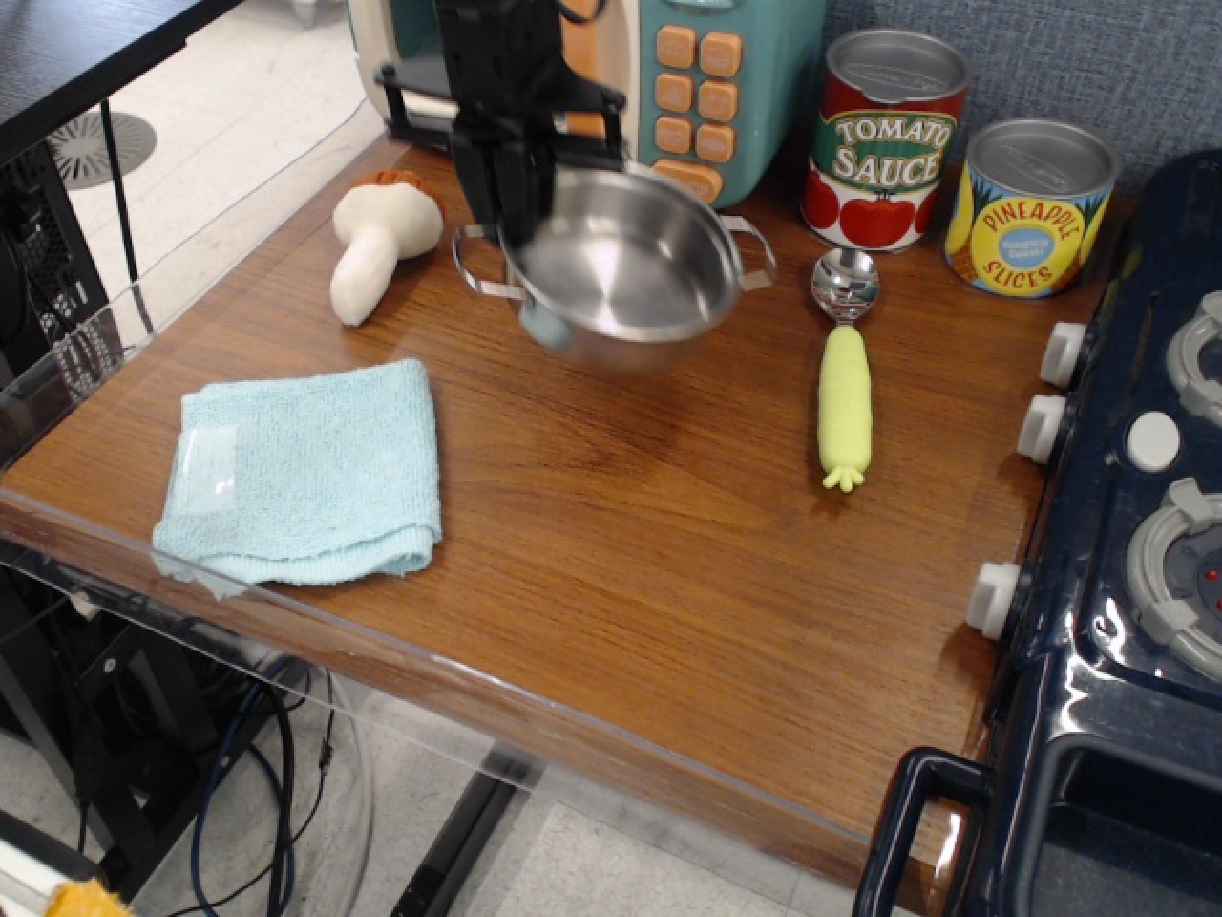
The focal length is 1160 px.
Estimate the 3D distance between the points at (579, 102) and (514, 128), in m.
0.037
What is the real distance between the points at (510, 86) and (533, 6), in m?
0.029
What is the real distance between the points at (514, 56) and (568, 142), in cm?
3.9
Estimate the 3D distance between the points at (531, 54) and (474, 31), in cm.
2.5
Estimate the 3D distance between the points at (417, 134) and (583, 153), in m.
0.071
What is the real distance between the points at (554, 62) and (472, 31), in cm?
4.5
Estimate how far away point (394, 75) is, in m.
0.448
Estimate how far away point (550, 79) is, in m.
0.435
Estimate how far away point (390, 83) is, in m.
0.444
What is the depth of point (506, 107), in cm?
42.6
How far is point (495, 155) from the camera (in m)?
0.453
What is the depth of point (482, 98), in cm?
42.7
